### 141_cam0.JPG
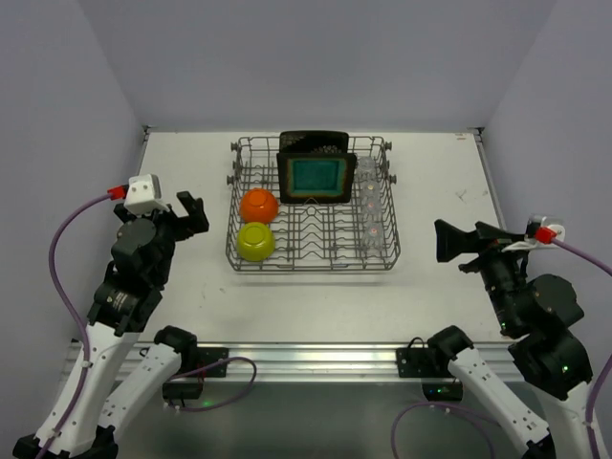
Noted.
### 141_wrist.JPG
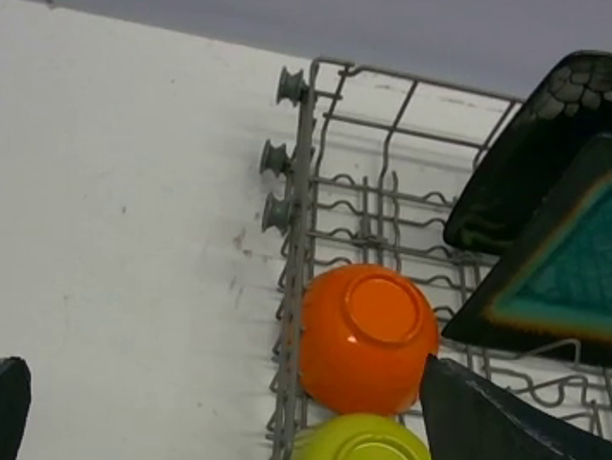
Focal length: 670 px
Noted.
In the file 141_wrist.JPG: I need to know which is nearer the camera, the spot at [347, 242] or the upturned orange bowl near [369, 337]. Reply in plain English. That's the upturned orange bowl near [369, 337].
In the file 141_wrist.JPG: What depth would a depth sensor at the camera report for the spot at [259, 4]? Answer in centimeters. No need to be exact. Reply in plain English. Maybe 68 centimeters.
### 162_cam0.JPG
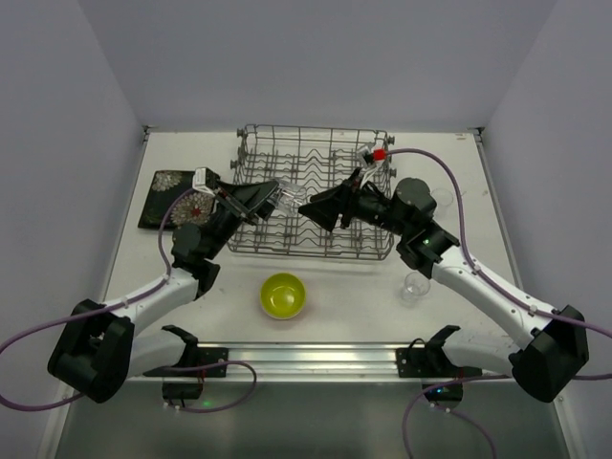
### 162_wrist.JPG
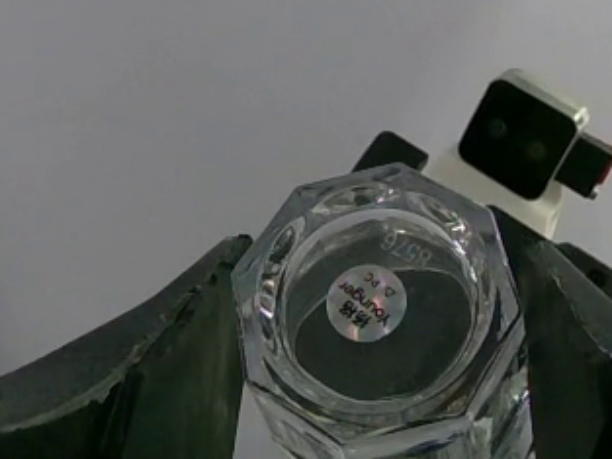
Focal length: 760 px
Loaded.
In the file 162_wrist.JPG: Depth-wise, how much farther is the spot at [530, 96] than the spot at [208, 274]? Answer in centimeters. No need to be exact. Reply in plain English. About 16 centimeters further away.
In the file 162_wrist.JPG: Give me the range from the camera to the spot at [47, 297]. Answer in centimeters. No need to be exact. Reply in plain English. Maybe 82 centimeters.
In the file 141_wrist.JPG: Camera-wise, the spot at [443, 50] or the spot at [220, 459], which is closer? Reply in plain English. Pretty sure it's the spot at [220, 459].
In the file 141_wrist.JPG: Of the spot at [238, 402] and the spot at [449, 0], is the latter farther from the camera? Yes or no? yes
